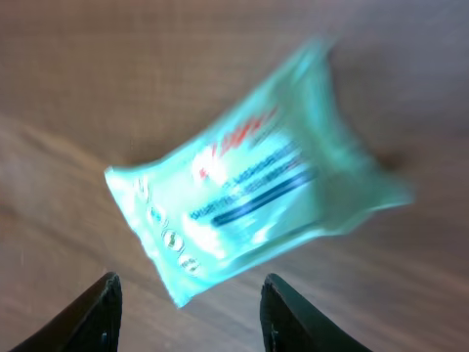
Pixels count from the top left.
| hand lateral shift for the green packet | right: 0.035 m |
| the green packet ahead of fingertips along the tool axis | 0.048 m |
